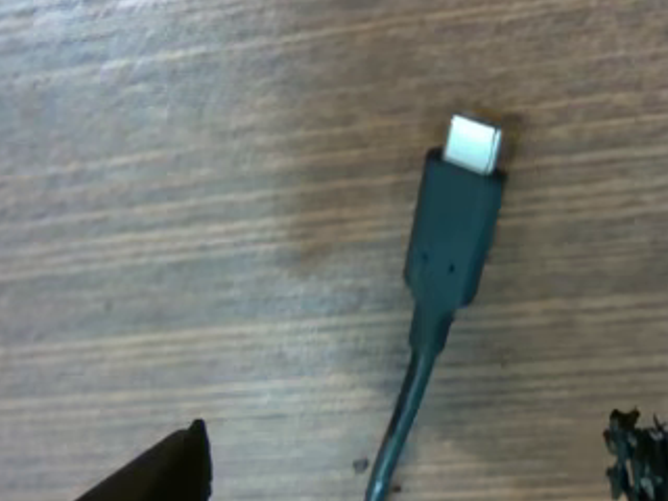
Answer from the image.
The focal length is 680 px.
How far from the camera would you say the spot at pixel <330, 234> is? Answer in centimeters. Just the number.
11.3
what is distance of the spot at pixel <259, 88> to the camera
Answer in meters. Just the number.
0.104
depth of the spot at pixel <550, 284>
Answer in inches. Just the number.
4.3
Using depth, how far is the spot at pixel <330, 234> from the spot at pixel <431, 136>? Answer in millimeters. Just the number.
24
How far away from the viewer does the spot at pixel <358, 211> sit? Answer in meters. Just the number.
0.110
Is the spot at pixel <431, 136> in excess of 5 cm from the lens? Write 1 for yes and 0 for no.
1
